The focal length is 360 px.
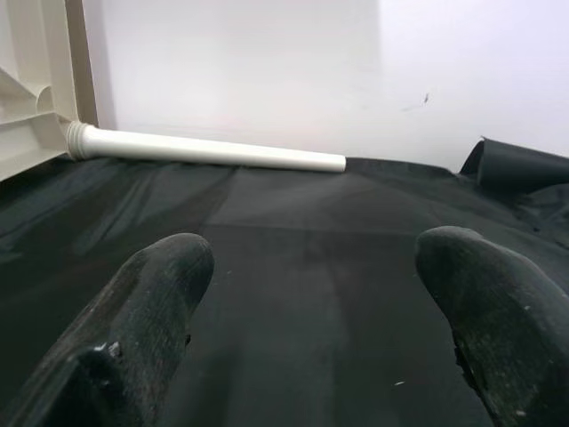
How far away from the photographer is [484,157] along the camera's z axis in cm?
48.7

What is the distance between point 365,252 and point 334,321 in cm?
9.5

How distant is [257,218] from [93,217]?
0.141 metres

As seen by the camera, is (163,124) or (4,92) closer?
(4,92)

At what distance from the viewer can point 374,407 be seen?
0.143 meters

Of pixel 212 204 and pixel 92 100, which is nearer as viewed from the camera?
pixel 212 204

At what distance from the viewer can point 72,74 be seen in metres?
0.471

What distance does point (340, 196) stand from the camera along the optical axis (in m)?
0.417

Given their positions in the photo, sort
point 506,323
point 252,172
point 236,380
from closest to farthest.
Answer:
point 506,323, point 236,380, point 252,172

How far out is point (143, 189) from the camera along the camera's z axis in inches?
15.21

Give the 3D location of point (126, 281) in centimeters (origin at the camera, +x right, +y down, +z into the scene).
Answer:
(-3.1, 1.5, 7.0)

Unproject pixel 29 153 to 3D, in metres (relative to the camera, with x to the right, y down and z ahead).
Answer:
(-0.280, -0.059, 0.393)

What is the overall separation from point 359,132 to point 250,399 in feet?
1.635

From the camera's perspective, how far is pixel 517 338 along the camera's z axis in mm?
64

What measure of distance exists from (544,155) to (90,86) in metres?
0.643

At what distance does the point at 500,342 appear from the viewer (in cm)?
6.8

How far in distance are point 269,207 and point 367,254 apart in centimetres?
12.1

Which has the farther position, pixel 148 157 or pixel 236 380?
pixel 148 157

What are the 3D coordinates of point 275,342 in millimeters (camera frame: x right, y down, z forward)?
(-4, 66, 175)

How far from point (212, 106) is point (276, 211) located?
0.950 ft

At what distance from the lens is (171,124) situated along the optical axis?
57.1 cm

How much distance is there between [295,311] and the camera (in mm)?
199

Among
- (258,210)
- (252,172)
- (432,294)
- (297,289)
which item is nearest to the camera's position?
(432,294)
